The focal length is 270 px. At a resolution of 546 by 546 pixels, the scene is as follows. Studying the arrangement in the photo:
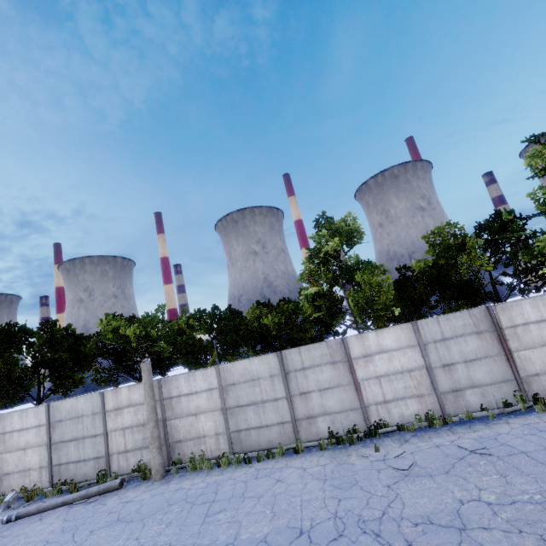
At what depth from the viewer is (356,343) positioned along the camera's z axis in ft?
38.1

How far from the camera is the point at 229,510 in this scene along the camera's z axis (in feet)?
25.8

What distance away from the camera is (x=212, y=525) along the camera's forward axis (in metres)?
7.39

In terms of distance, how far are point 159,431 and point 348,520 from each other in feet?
27.3

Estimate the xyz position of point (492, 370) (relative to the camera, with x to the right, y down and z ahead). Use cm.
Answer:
(844, 375, 1049)

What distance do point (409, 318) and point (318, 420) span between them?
29.7 feet

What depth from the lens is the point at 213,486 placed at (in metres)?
9.41

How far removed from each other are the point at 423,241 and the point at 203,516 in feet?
268

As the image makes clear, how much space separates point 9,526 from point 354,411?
528 inches

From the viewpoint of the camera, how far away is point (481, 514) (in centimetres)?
572

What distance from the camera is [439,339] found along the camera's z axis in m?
11.0

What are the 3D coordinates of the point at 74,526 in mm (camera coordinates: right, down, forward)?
(-6471, 8280, 8906)

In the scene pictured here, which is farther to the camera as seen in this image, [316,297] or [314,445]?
[316,297]

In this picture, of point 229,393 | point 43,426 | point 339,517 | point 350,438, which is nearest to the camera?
point 339,517

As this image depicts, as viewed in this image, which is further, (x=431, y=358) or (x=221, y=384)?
(x=221, y=384)

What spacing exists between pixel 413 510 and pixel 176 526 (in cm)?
633

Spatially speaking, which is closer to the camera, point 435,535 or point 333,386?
point 435,535

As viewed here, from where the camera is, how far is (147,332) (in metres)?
19.0

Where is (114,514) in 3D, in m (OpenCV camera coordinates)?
(-5.29, 8.05, 9.12)

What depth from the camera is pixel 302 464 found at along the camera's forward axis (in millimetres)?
9508

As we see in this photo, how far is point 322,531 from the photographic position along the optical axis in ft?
20.5

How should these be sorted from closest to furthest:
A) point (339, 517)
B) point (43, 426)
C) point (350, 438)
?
point (339, 517) → point (350, 438) → point (43, 426)

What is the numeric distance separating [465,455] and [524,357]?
5.04 m
